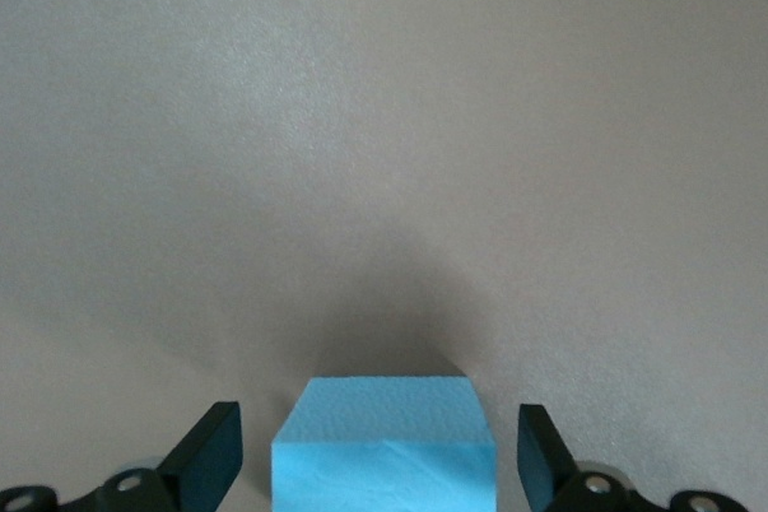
The camera depth at the light blue block is 128 millimeters.
